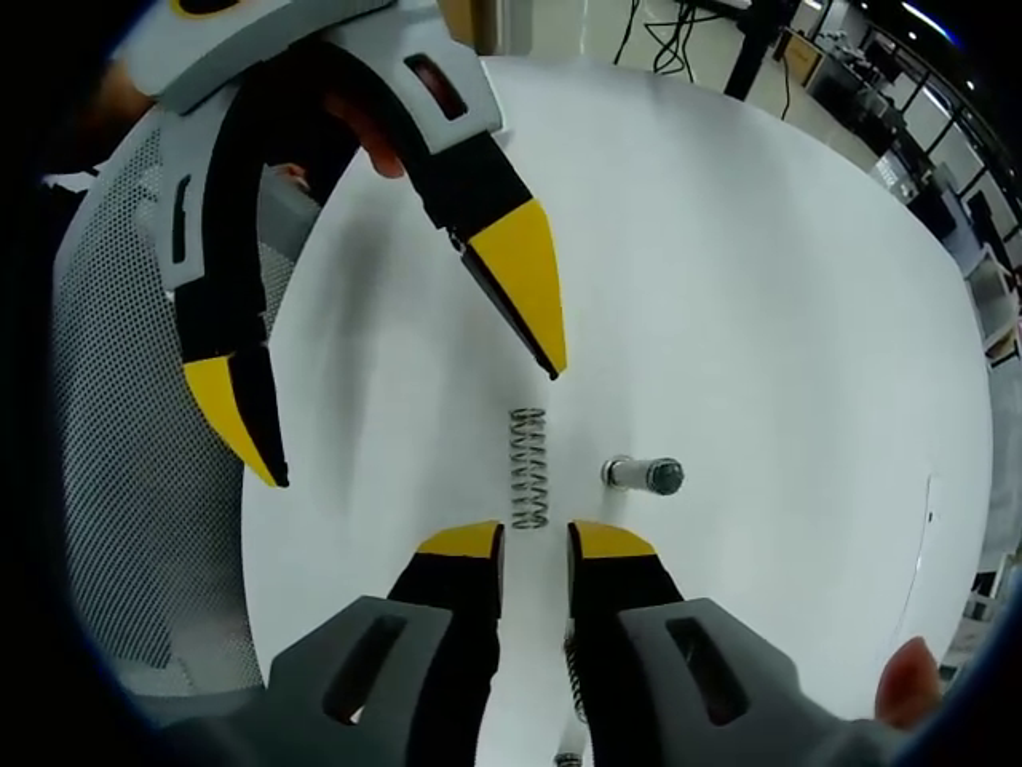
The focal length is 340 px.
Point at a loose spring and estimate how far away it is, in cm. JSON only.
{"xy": [527, 467], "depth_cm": 14.1}
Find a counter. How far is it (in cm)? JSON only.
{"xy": [767, 240], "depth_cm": 18.1}
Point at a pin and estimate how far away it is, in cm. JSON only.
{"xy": [642, 473], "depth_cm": 9.5}
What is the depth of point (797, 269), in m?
0.17
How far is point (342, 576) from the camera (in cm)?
13.0
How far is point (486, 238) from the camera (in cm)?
7.8
